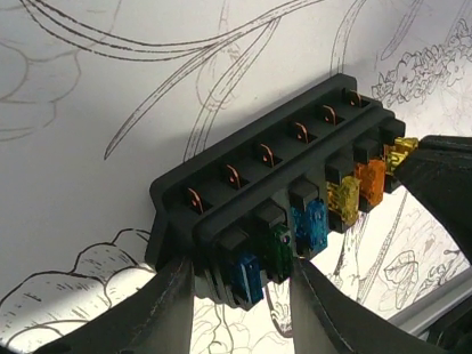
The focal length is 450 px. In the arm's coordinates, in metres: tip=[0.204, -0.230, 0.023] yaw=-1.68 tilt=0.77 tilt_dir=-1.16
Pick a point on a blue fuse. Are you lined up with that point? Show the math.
Blue fuse: at (244, 272)
Where the gripper would land if lowered straight down: (228, 265)
Error right in the picture: about -0.006 m (measured in the arm's xy plane; from this camera angle, the point appears right of the landing spot)
Error up in the picture: about 0.009 m
Picture right, in the arm's axes = (cos(yaw), sin(yaw)) = (cos(-1.68), sin(-1.68)) = (-0.109, -0.994)
Picture up, in the arm's axes = (-sin(yaw), cos(yaw)) = (0.994, -0.109)
Move = error right * picture right + error up * picture up = -0.006 * (-0.109, -0.994) + 0.009 * (0.994, -0.109) = (0.010, 0.005) m
Target = tip + move = (0.204, -0.230) + (0.010, 0.005) = (0.214, -0.225) m
Distance to move = sqrt(0.010^2 + 0.005^2) = 0.011 m
Lined up (within 0.02 m)? 0.011 < 0.02, so yes
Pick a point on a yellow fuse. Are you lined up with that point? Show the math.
Yellow fuse: at (343, 198)
Where the gripper would land if lowered straight down: (228, 265)
Error right in the picture: about 0.040 m
Error up in the picture: about 0.018 m
Picture right, in the arm's axes = (cos(yaw), sin(yaw)) = (cos(-1.68), sin(-1.68)) = (-0.109, -0.994)
Picture up, in the arm's axes = (-sin(yaw), cos(yaw)) = (0.994, -0.109)
Move = error right * picture right + error up * picture up = 0.040 * (-0.109, -0.994) + 0.018 * (0.994, -0.109) = (0.014, -0.042) m
Target = tip + move = (0.204, -0.230) + (0.014, -0.042) = (0.218, -0.272) m
Distance to move = sqrt(0.014^2 + (-0.042)^2) = 0.044 m
Lined up (within 0.02 m)? 0.044 >= 0.02, so no
